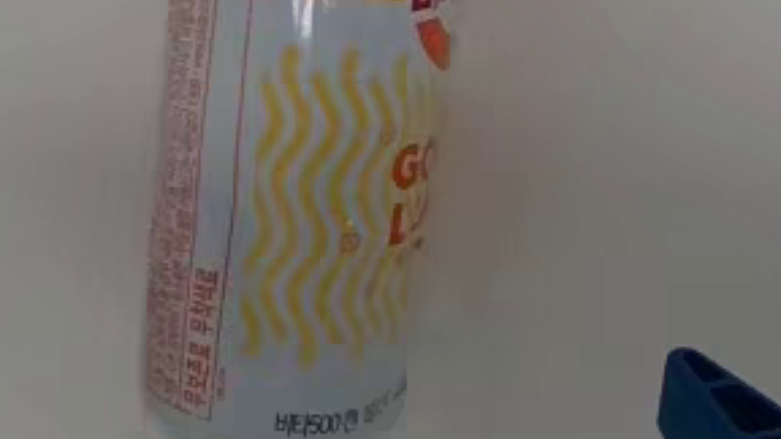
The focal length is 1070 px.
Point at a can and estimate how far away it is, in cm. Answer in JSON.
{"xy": [321, 88], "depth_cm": 17.5}
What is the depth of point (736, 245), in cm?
18.9
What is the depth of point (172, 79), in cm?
18.9
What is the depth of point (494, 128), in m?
0.209
